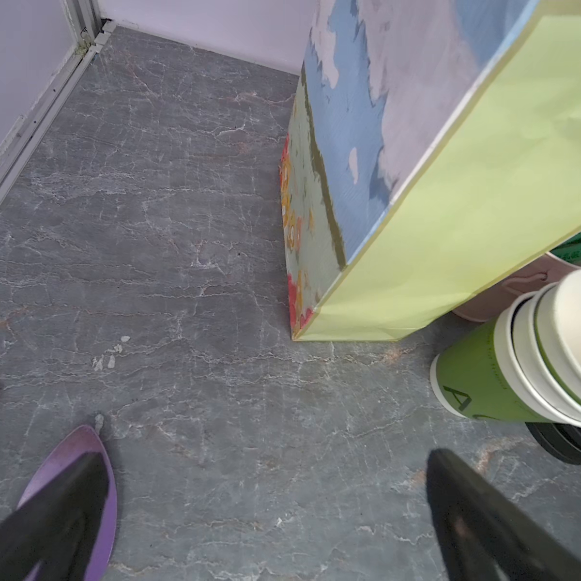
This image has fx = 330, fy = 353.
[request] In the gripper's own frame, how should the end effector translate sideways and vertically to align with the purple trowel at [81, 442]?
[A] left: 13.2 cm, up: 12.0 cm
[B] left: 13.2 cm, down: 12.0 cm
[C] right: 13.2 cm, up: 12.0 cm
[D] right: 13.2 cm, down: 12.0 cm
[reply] B
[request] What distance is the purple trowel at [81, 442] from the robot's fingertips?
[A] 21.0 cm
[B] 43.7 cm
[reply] A
